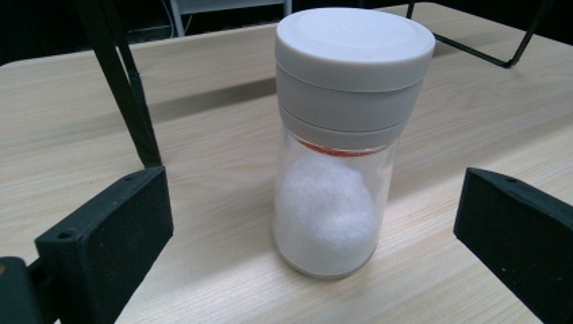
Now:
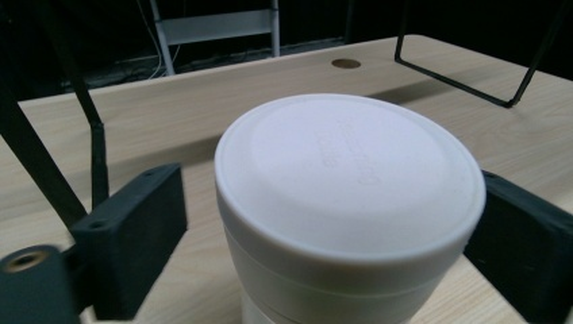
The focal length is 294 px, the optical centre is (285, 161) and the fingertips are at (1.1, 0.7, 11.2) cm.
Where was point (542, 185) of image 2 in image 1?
[526, 129]
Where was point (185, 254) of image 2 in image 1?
[220, 169]
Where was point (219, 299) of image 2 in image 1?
[249, 197]
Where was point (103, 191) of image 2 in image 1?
[147, 123]
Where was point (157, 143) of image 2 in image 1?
[189, 89]
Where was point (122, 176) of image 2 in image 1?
[161, 113]
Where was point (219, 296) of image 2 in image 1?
[249, 196]
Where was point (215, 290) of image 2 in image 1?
[245, 192]
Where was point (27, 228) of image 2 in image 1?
[91, 148]
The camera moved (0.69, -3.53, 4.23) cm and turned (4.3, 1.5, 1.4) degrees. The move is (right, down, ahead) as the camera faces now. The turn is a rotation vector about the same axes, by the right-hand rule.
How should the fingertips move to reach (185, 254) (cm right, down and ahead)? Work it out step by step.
In image 1: (220, 169)
Lens distortion: small
Without the rotation = (220, 169) rotated by (-4.3, -1.5, -1.4) degrees = (212, 193)
Shift in y = 193 − 254 = -61 px
Pixels from centre = 193 − 161 = 32 px
Depth = (focal length × move down − pixels from centre × move ahead) ÷ shift = (294 × (-3.53) − 32 × 4.23) ÷ (-61) = (-1037.82 − 135.36) ÷ (-61) = -1173.18 ÷ (-61) = 19.2 cm
Right of the camera = (x − centre x) × depth ÷ focal length = (185 − 285) × 19.2 ÷ 294 = -6.5 cm
Down from the camera = (y − centre y) × depth ÷ focal length = (254 − 161) × 19.2 ÷ 294 = 6.1 cm
Offset = (right, down, depth) − fingertips = (-6.5, 6.1, 19.2) − (1.1, 0.7, 11.2) = (-7.6, 5.4, 8.0) cm
Is that point where the fingertips would close? no
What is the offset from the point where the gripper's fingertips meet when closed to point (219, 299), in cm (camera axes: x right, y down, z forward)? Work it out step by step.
In image 1: (249, 197)
Lens distortion: small
Without the rotation = (249, 197) rotated by (-4.3, -1.5, -1.4) degrees = (242, 221)
Shift in y = 221 − 299 = -78 px
Pixels from centre = 221 − 161 = 60 px
Depth = (focal length × move down − pixels from centre × move ahead) ÷ shift = (294 × (-3.53) − 60 × 4.23) ÷ (-78) = (-1037.82 − 253.8) ÷ (-78) = -1291.62 ÷ (-78) = 16.6 cm
Right of the camera = (x − centre x) × depth ÷ focal length = (219 − 285) × 16.6 ÷ 294 = -3.7 cm
Down from the camera = (y − centre y) × depth ÷ focal length = (299 − 161) × 16.6 ÷ 294 = 7.8 cm
Offset = (right, down, depth) − fingertips = (-3.7, 7.8, 16.6) − (1.1, 0.7, 11.2) = (-4.8, 7.1, 5.4) cm
Is that point where the fingertips would close? no
